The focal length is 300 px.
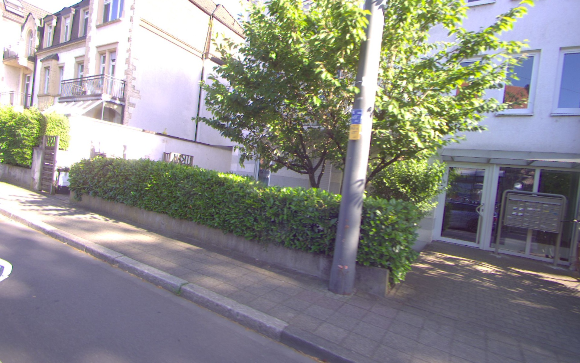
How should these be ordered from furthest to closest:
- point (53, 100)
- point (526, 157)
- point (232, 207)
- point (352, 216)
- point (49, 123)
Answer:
point (53, 100)
point (49, 123)
point (526, 157)
point (232, 207)
point (352, 216)

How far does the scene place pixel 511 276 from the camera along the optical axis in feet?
18.0

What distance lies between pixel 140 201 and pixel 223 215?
2.55 metres

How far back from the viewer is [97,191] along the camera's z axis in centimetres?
774

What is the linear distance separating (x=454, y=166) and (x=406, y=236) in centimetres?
486

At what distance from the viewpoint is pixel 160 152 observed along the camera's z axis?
45.4ft

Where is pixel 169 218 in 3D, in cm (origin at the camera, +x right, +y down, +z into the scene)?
(-259, 59, 636)

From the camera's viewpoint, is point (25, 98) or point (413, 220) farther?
point (25, 98)

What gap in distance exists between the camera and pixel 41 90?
860 inches

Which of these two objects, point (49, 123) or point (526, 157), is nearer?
point (526, 157)

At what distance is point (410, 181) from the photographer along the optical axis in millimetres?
6335

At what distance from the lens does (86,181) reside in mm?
8176

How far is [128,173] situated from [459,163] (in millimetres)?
8319

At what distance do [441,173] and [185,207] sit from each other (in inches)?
217

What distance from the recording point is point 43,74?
71.7 feet

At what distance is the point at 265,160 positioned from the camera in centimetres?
722

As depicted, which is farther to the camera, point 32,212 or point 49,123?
point 49,123

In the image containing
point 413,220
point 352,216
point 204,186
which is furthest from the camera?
point 204,186

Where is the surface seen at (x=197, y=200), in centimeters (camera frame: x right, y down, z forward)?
(-182, 21, 579)

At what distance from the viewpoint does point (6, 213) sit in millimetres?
7075

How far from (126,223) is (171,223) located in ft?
4.59

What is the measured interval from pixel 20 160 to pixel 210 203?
30.9 ft

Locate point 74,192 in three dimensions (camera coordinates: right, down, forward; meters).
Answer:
(-6.14, 0.09, 8.45)
